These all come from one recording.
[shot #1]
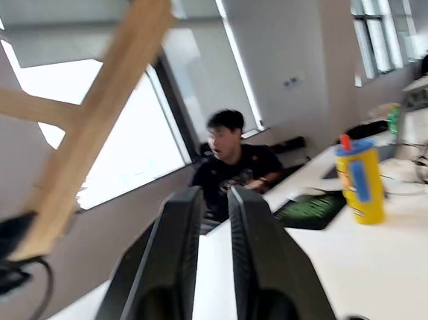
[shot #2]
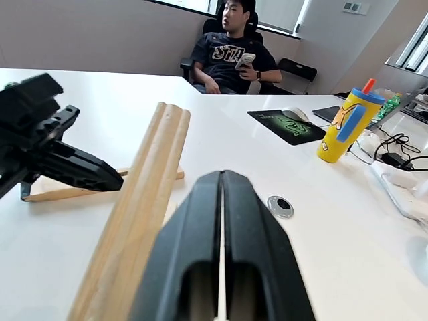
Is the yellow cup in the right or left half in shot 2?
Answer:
right
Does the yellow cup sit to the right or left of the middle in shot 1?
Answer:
right
